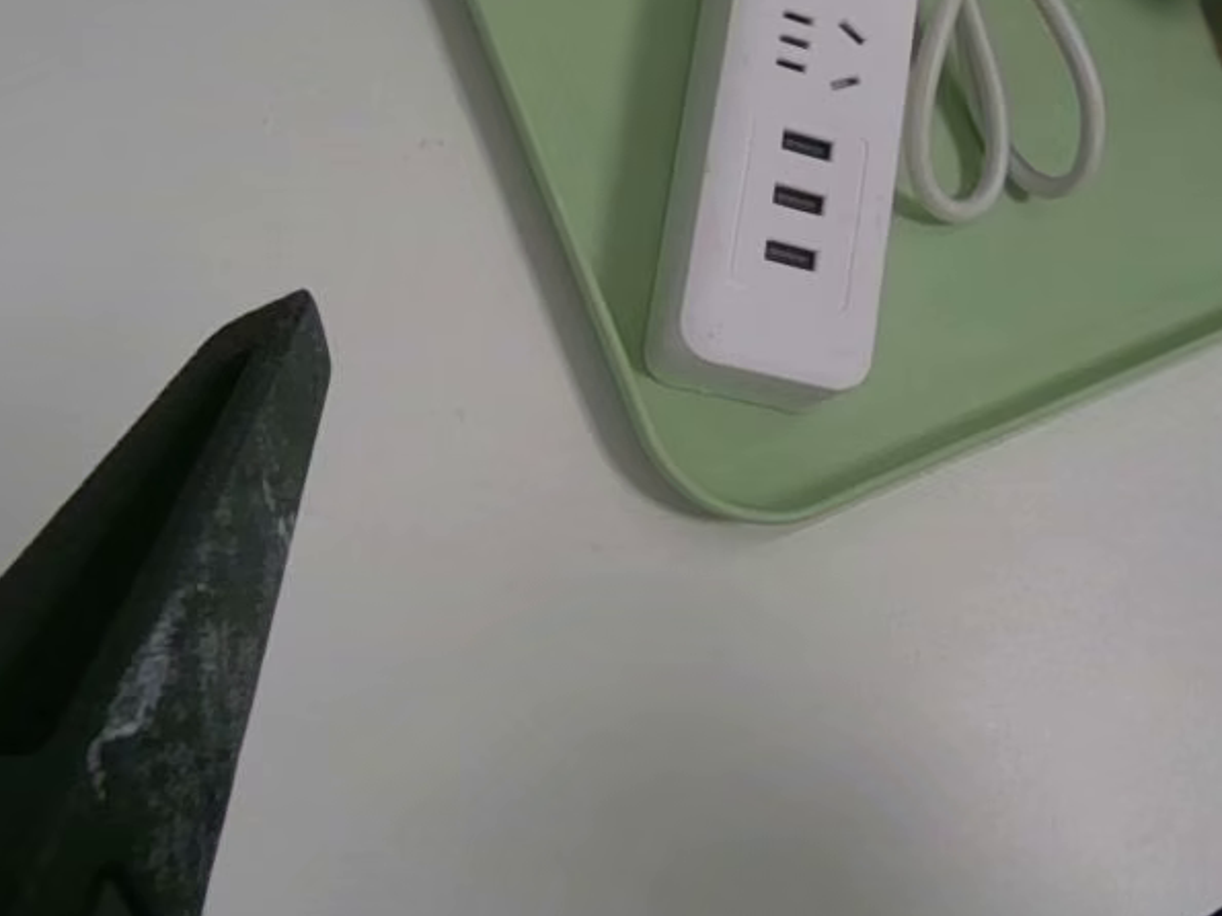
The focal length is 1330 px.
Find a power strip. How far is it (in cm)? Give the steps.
Position in the image: (781, 192)
Opposite edges: (703, 6), (912, 37)
Size in pixels = sqrt((912 - 703)**2 + (37 - 6)**2) = 211 px
True size ~ 5.3 cm
Depth = focal length * true size / size in pixels = 1330 * 5.3 / 211 = 33.4 cm
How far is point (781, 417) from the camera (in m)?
0.34
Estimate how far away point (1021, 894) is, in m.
0.34
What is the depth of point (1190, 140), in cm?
39.1
